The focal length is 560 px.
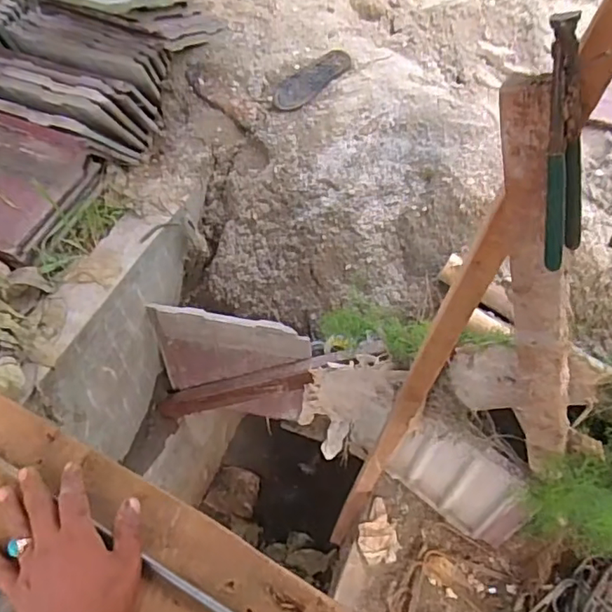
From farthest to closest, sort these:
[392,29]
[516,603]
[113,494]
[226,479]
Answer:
[226,479] → [392,29] → [516,603] → [113,494]

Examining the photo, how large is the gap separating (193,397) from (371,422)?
481 mm

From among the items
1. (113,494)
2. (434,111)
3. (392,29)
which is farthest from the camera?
(392,29)

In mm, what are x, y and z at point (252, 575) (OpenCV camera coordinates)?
(-45, 225, 467)

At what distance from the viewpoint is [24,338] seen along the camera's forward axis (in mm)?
1088

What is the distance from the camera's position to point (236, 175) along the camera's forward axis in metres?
1.39

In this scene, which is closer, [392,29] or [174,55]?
[174,55]

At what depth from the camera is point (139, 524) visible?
18.69 inches

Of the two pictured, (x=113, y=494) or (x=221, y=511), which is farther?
(x=221, y=511)

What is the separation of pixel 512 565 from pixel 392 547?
0.26 metres

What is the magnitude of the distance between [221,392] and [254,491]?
0.64 m

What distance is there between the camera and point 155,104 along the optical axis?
1.37 meters

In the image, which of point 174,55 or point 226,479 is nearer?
point 174,55

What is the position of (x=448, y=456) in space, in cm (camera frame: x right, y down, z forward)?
(31.1, 32.9, 121.5)

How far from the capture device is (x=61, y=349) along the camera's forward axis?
1086 mm

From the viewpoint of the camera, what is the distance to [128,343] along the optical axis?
4.268ft

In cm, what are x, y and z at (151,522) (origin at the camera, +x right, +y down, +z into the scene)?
(-13.5, 18.9, 48.8)

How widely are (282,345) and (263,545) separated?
86.2cm

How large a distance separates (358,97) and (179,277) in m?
0.65

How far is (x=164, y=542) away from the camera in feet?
1.58

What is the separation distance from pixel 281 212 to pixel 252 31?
0.59 metres

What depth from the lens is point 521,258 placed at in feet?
2.01

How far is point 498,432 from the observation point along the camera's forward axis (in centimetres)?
106.1
